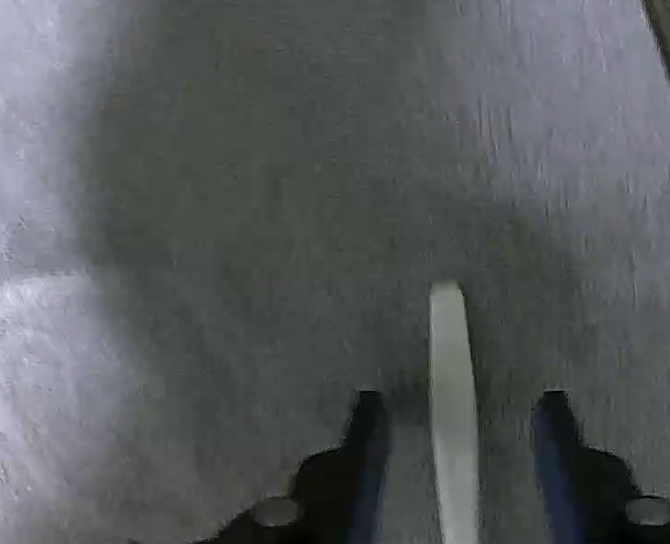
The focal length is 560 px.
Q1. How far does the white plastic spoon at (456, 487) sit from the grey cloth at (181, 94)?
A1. 10.3cm

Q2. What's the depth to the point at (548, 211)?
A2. 10.8cm

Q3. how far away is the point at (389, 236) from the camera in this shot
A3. 11.2cm

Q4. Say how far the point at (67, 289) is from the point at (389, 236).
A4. 7.4cm

